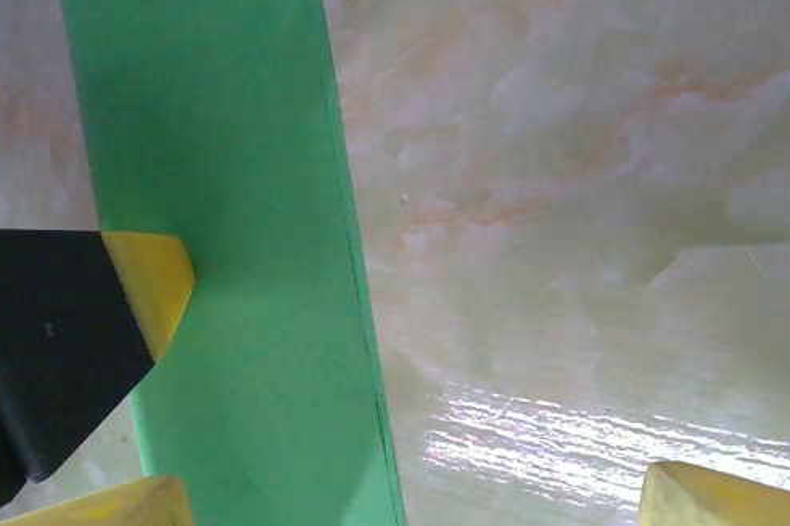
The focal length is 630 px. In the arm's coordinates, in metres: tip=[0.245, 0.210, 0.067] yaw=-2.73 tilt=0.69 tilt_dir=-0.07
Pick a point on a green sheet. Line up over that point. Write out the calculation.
Green sheet: at (209, 106)
Going straight down, the gripper lands at: (561, 389)
Offset right in the picture: about -0.109 m
Offset up in the picture: about 0.070 m
Picture right, in the arm's axes = (cos(yaw), sin(yaw)) = (cos(-2.73), sin(-2.73)) = (-0.916, -0.400)
Picture up, in the arm's axes = (-sin(yaw), cos(yaw)) = (0.400, -0.916)
Move = offset right * picture right + offset up * picture up = -0.109 * (-0.916, -0.400) + 0.070 * (0.400, -0.916) = (0.128, -0.021) m
New position = tip + move = (0.245, 0.210) + (0.128, -0.021) = (0.373, 0.189) m
Distance to move = sqrt(0.128^2 + (-0.021)^2) = 0.130 m
Lined up to begin with (within 0.02 m)? 0.130 >= 0.02, so no
